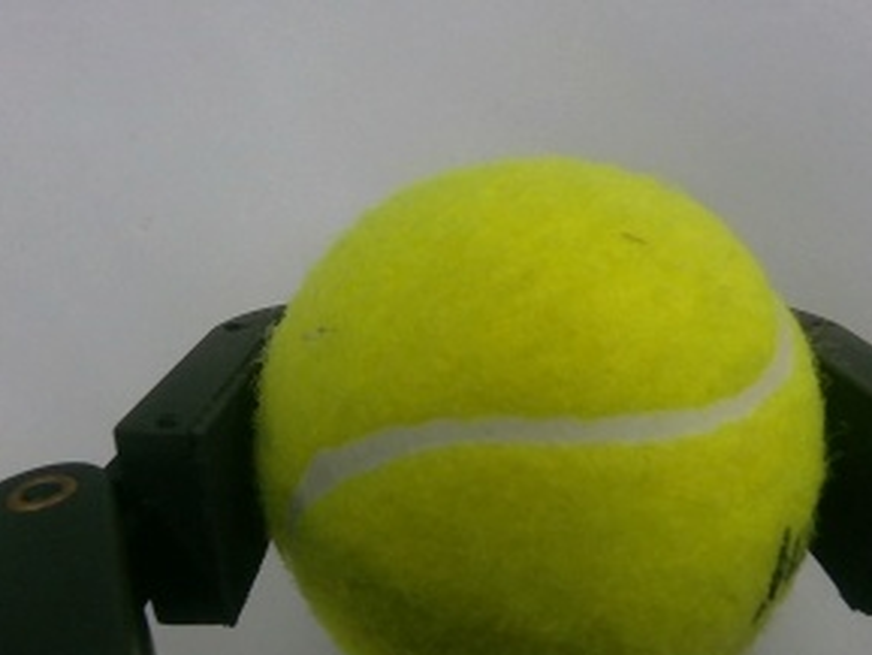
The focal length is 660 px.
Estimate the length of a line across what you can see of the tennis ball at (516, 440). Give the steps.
Real size ≈ 6.4 cm
Endpoints: (257, 440), (822, 440)
Size in pixels = 822 − 257 = 565 px
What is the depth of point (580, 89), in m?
0.17
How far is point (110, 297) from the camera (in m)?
0.17
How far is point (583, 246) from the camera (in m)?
0.07
